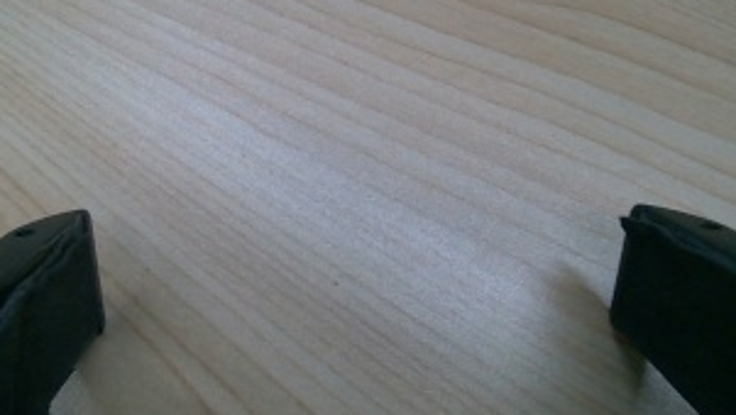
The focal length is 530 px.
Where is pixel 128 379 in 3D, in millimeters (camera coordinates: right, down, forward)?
(-52, 38, 112)

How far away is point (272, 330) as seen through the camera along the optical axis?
0.390 ft

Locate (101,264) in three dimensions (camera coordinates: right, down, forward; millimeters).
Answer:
(-63, 14, 120)

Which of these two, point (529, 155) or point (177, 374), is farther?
point (529, 155)

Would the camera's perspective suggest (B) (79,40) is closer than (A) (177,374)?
No

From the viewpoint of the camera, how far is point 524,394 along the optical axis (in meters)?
0.12

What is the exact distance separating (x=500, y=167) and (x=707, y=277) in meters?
0.07

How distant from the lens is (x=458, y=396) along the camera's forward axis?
0.12 metres

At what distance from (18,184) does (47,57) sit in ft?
0.13

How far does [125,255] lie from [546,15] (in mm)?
136

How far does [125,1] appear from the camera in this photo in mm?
150

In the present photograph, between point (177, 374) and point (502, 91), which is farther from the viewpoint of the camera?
point (502, 91)

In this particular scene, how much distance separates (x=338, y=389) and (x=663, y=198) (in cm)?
9.4

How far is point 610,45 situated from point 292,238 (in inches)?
4.25

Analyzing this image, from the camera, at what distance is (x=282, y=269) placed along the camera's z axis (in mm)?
124

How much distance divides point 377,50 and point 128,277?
90 millimetres

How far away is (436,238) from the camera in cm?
13.1

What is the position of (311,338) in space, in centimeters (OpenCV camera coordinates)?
(-1.3, 2.9, 11.9)

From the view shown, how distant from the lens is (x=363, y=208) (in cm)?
13.2

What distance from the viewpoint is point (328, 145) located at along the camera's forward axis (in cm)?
13.8

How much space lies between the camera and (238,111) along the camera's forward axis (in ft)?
0.46
